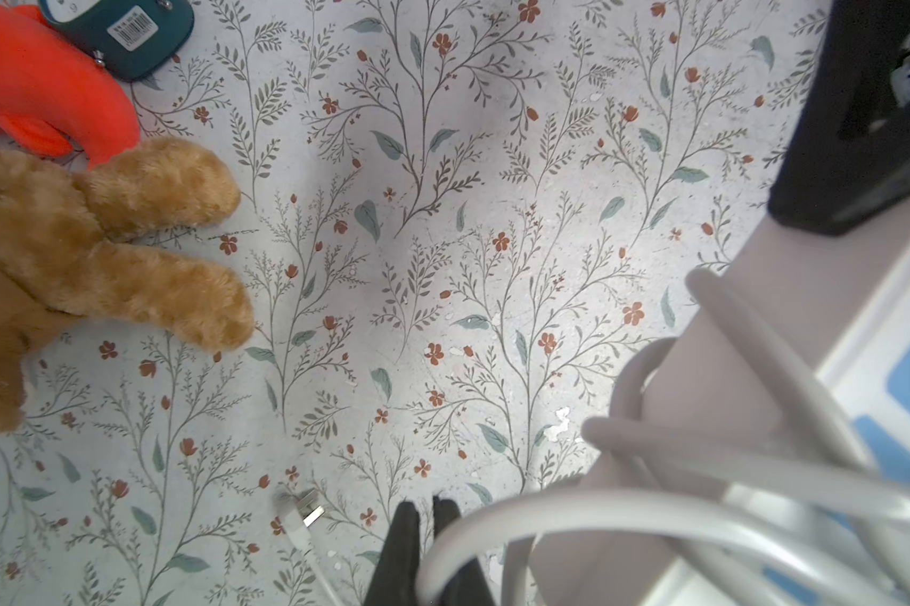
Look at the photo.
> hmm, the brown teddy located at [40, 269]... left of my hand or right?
Left
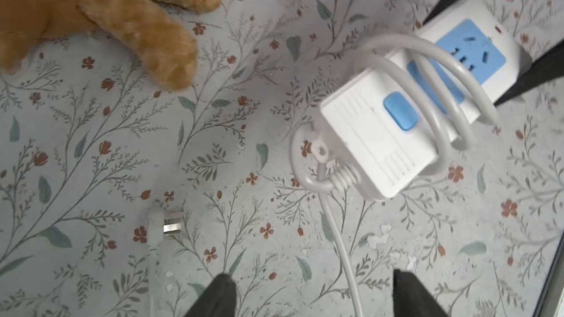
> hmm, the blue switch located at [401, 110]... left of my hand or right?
Right
